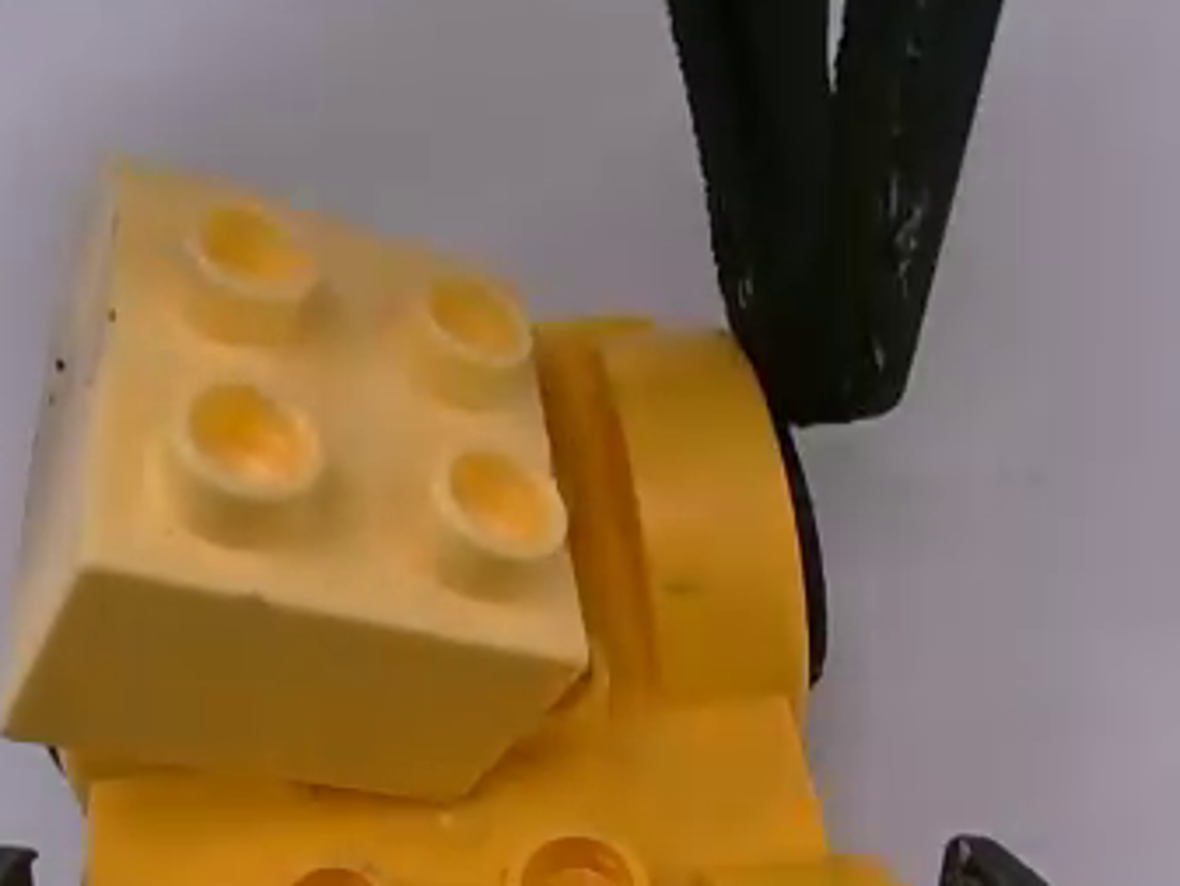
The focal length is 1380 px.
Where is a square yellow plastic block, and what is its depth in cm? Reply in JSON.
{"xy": [295, 572], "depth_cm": 8.1}
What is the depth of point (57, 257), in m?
0.17
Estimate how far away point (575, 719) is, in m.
0.10
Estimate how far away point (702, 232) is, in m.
0.17
